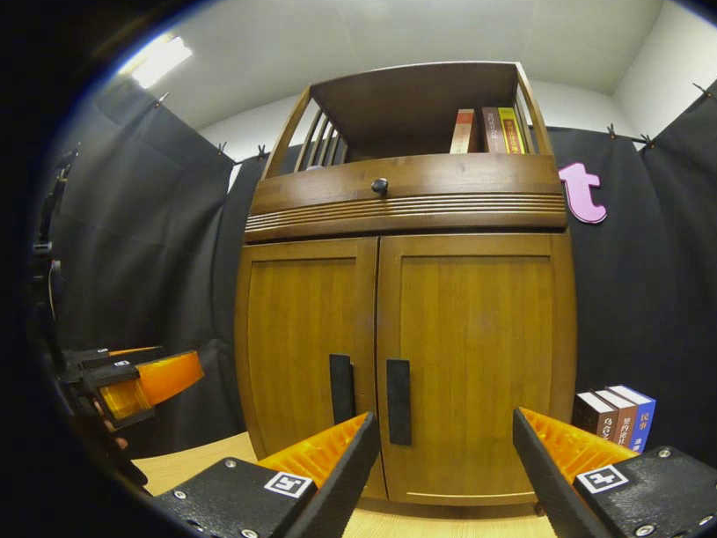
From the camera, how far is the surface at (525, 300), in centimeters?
I'd estimate 33.0 centimeters.

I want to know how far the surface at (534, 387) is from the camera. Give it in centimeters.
29.6 centimeters.

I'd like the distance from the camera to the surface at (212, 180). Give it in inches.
That's 50.2 inches.

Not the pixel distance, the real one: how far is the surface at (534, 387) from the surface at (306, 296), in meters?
The distance is about 0.389 meters.

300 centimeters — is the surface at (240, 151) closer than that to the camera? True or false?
true

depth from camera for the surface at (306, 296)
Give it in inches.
About 18.5 inches from the camera.

